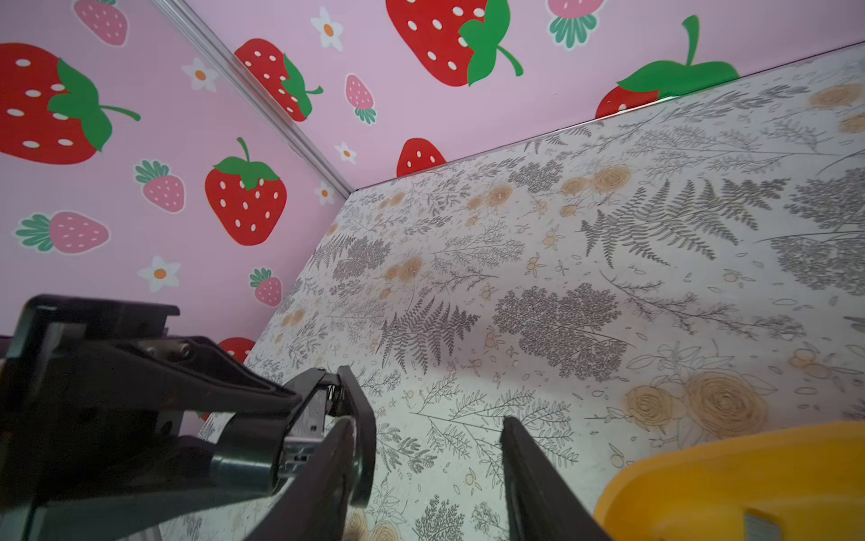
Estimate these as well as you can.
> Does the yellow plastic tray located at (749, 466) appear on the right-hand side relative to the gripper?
Yes.
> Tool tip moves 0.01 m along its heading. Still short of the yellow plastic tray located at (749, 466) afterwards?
Yes.
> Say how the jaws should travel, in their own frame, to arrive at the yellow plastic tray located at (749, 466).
Right by 0.159 m / down by 0.063 m / forward by 0.027 m.
